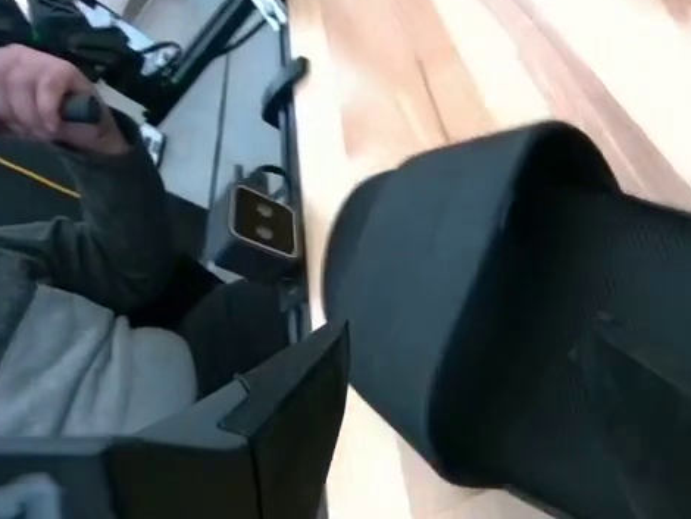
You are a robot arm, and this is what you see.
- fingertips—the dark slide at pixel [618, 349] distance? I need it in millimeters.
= 35
